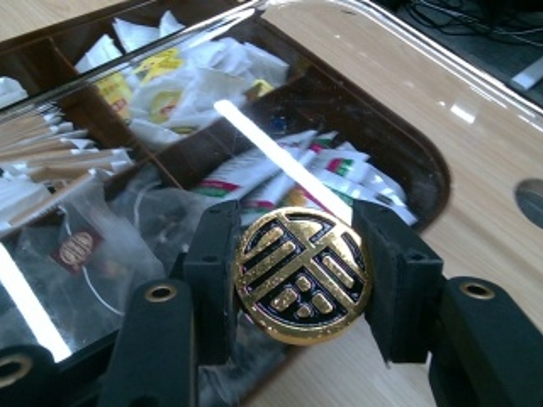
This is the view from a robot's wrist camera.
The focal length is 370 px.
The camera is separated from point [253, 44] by 275 millimetres.
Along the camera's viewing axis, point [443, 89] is 342 millimetres out.
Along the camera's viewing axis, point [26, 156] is 199 millimetres out.
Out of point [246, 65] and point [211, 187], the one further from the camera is point [246, 65].
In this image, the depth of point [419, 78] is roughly 346 millimetres.
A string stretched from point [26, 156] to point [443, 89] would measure 336 millimetres.
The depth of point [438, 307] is 72 millimetres.
